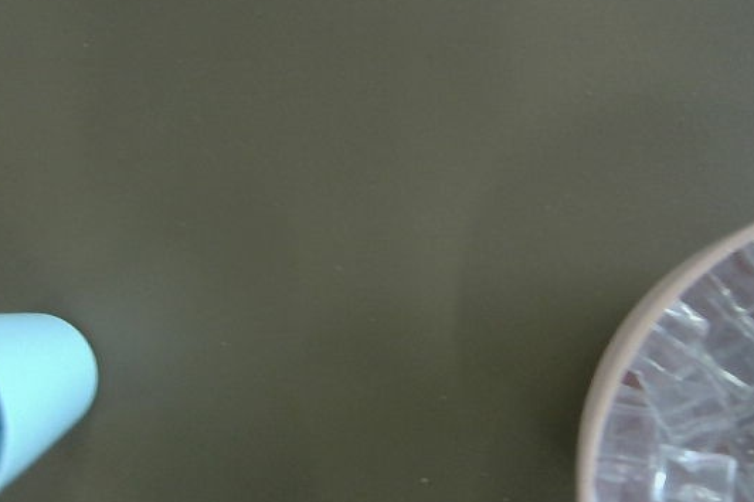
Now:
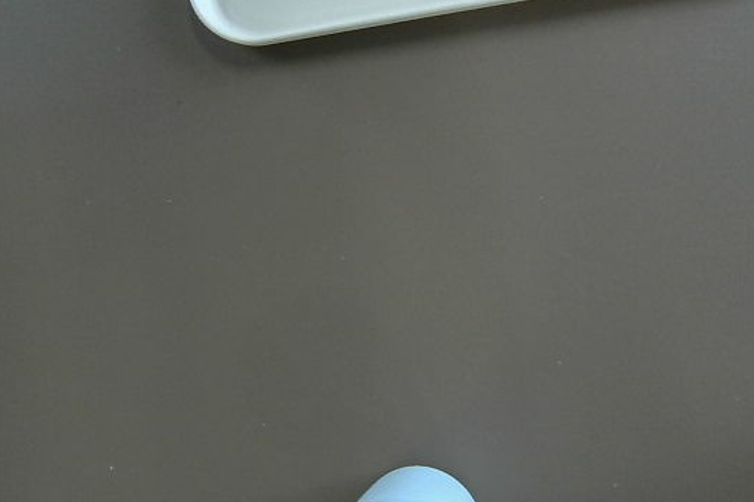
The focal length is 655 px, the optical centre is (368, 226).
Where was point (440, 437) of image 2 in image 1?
[71, 290]
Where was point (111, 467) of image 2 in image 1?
out of view
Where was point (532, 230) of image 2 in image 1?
[171, 95]
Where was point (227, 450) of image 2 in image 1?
out of view
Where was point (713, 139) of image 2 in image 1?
[345, 17]
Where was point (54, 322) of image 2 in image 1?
out of view
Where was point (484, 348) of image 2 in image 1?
[117, 207]
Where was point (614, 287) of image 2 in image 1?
[241, 155]
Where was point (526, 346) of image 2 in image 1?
[156, 208]
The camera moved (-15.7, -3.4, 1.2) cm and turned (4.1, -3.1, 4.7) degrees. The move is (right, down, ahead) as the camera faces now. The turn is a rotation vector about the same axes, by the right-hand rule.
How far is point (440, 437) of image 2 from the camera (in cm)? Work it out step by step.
Same point in image 1: (71, 290)
Lens distortion: small
With the camera's turn undone = (71, 290) rotated by (-4.1, 3.1, -4.7) degrees = (118, 358)
Shift in x = 118 - 440 = -322 px
Pixels from centre = 118 - 368 = -250 px
Depth = (focal length * move right - pixels from centre * move ahead) / shift = (655 * (-15.7) - (-250) * 1.2) / (-322) = (-10283.5 - (-300)) / (-322) = -9983.5 / (-322) = 31.0 cm
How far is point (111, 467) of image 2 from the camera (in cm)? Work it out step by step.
Same point in image 1: out of view, so can't triangulate
Depth ≈ 33.5 cm
